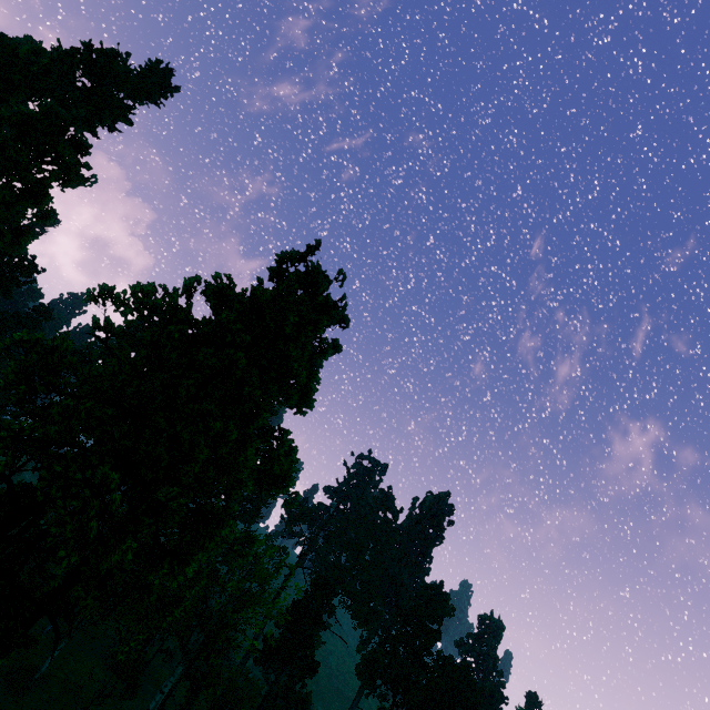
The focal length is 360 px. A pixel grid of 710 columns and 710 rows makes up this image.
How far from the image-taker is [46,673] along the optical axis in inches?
1484

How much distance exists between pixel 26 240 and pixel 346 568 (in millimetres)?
71969

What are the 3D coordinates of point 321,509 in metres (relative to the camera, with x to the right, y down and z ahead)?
(-7.43, 34.00, 78.00)

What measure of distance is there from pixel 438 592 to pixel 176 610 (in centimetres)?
6110

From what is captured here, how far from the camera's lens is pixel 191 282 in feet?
44.7

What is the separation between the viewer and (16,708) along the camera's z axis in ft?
105

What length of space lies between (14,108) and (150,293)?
13820mm

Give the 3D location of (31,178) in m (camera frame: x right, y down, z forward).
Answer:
(-14.43, -7.89, 15.84)

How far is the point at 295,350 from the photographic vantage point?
51.3ft

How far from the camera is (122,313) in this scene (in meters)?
13.2

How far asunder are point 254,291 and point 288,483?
11.0m

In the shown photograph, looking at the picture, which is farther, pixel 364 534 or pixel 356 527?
pixel 356 527

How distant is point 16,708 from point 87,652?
1806cm

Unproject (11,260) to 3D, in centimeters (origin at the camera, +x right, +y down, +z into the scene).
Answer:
(-4884, -1349, 5050)

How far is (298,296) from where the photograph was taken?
1739 centimetres

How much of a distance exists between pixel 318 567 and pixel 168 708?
104 ft

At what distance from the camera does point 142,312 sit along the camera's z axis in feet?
34.4

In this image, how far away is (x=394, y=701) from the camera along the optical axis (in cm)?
5269

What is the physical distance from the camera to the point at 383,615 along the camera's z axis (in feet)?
232
